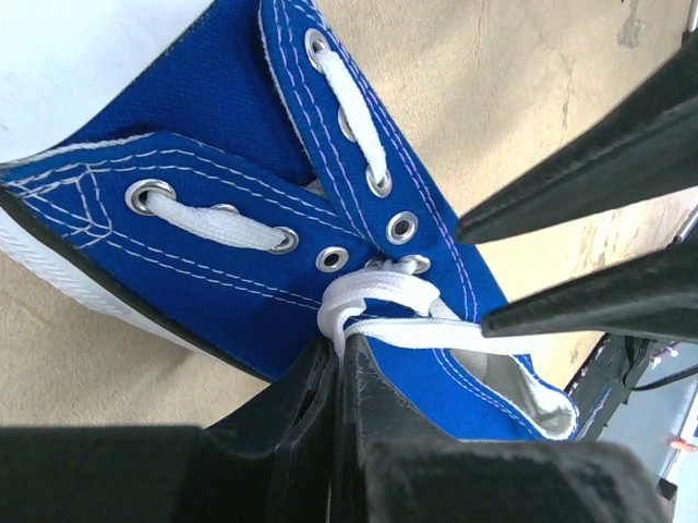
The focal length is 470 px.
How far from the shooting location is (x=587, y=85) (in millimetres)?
270

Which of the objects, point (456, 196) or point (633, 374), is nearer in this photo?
point (456, 196)

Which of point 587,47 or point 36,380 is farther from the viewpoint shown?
point 587,47

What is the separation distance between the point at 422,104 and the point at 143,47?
128mm

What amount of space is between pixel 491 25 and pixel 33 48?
7.24 inches

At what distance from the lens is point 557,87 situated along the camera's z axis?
25.1 cm

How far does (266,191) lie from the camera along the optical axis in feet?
0.36

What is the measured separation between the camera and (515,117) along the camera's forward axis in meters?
0.23

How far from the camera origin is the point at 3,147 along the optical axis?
3.14 inches

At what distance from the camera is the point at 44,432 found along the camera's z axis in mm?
34

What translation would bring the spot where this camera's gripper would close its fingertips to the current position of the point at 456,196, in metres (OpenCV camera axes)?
(0.053, -0.057, 0.073)

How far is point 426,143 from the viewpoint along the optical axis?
198 millimetres

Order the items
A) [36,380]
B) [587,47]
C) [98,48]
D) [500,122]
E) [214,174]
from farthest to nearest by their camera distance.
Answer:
[587,47]
[500,122]
[36,380]
[214,174]
[98,48]

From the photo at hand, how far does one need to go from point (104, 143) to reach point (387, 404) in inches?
2.79

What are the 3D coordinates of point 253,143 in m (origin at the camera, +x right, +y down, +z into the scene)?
(-0.022, -0.027, 0.107)

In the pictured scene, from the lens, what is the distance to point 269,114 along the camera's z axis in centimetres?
10.7

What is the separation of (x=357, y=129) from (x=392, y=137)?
0.045 ft

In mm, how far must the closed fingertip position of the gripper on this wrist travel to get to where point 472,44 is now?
141

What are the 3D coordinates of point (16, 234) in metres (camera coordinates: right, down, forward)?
(-0.064, -0.005, 0.092)

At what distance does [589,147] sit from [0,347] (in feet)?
0.48

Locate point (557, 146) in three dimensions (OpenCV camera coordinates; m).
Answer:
(0.121, -0.067, 0.267)

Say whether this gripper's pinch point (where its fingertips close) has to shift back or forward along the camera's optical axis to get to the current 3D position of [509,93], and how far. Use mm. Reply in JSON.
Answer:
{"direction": "forward", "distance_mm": 77}

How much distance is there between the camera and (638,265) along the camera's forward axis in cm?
8.6

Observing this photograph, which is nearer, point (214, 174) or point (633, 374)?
point (214, 174)

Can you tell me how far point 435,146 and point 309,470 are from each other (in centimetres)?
16.0

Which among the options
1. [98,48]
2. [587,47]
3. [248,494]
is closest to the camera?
[248,494]

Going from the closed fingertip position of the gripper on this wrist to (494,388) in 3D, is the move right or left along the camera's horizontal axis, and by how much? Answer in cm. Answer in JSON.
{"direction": "right", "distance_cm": 6.0}
